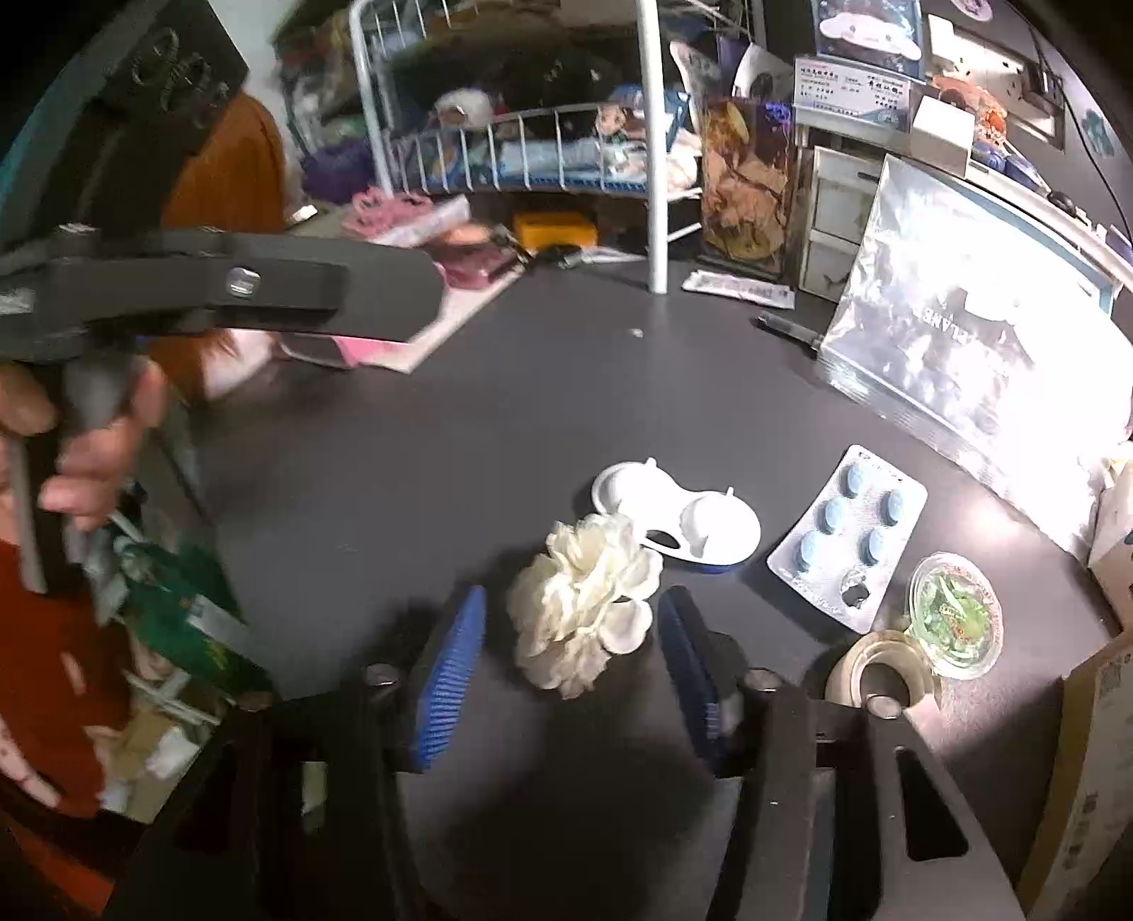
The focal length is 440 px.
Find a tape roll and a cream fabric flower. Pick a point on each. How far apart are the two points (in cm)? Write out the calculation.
Tape roll: pixel (882, 670), depth ≈ 10.6 cm
Cream fabric flower: pixel (585, 599), depth ≈ 10.8 cm
Offset in the image plane ≈ 10.5 cm
Depth offset = 10.8 - 10.6 = 0.2 cm
Straight-line distance = √(offset in the image plane² + depth offset²) = √(10.5² + 0.2²) = 10.5 cm
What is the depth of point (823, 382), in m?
0.210
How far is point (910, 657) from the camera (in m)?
0.098
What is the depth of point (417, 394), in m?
0.234
